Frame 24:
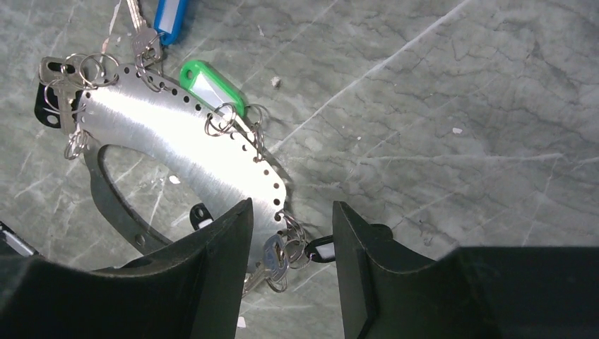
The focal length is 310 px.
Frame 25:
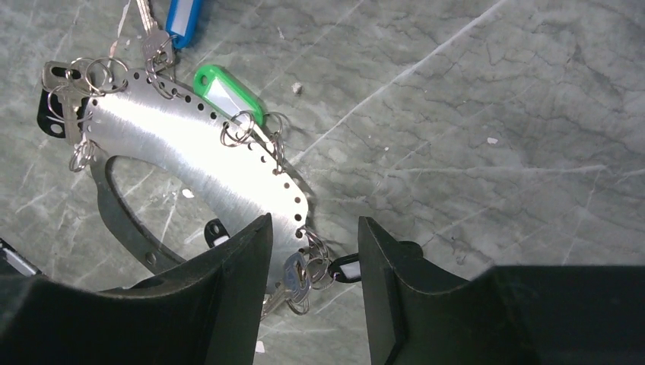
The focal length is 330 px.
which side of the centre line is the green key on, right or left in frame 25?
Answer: left
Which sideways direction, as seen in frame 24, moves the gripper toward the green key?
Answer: left
